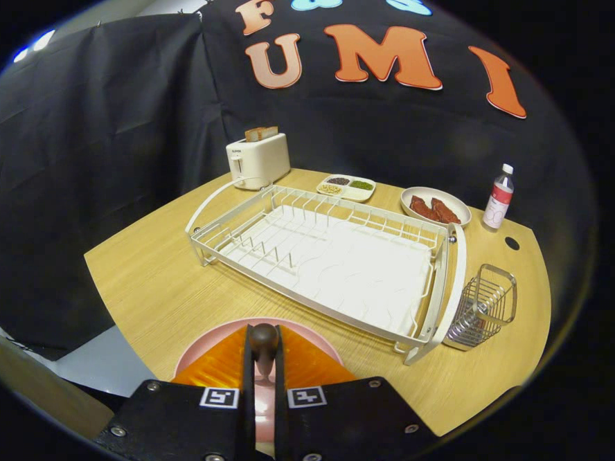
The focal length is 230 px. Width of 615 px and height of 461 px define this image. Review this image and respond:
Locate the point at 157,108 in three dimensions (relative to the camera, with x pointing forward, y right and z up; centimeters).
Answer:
(65.1, -57.9, 59.9)

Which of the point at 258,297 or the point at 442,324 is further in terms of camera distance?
the point at 258,297

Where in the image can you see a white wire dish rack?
(324,262)

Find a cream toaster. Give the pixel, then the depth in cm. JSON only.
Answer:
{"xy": [259, 159], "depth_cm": 58.4}

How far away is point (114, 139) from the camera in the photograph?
562 mm

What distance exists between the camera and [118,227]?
710 millimetres

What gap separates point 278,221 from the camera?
1.595 ft

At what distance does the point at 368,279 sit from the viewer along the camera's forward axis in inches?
13.34

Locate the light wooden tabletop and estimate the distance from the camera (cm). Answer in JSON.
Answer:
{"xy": [158, 289], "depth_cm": 31.1}

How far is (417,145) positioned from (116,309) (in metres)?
0.88

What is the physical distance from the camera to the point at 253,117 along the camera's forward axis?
0.86m

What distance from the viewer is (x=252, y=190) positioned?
25.23 inches

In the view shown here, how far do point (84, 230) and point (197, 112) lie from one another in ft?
2.55

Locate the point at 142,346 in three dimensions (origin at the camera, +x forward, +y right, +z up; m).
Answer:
(0.212, -0.219, -0.188)

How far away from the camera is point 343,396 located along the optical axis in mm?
61

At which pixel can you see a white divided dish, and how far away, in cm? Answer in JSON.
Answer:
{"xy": [346, 187], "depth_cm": 62.6}

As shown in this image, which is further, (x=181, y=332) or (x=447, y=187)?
(x=447, y=187)

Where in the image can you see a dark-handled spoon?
[263, 339]

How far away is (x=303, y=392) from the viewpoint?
6.5 cm

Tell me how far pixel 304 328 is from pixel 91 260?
53.9 centimetres

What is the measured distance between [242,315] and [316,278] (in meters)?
0.13

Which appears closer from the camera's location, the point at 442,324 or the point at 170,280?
the point at 442,324

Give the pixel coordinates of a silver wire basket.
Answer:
(482, 306)
